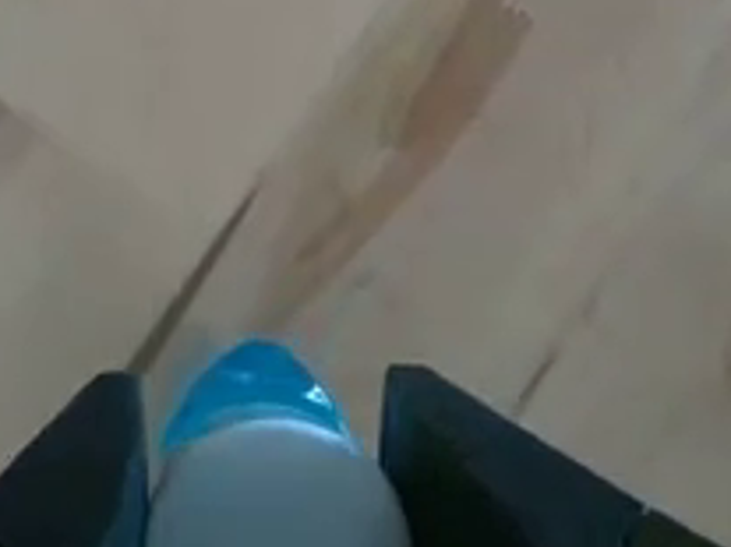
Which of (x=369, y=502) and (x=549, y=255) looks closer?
(x=369, y=502)

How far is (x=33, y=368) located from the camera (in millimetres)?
179

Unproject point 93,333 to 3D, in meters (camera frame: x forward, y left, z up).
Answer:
(0.182, 0.044, -0.010)

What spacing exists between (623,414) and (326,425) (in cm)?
11.4

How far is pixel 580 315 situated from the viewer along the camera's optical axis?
0.20m

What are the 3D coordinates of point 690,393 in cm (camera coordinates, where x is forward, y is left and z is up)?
(20.7, -5.3, -2.0)

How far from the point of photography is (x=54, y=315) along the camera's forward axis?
7.10 inches

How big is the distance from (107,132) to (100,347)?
35mm

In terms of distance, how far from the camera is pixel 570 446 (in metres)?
0.20

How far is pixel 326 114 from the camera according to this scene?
0.19 m

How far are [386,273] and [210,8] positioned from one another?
5.3cm

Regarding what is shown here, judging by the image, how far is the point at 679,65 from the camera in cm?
20.9

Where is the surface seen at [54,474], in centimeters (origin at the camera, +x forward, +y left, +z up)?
(8.0, 2.2, -1.4)

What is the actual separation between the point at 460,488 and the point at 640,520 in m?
0.01

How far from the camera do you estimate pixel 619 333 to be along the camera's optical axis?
0.20m

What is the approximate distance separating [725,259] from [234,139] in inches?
3.43

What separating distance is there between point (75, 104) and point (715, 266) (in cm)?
11.2

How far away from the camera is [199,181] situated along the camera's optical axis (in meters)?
0.19

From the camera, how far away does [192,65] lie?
0.19m
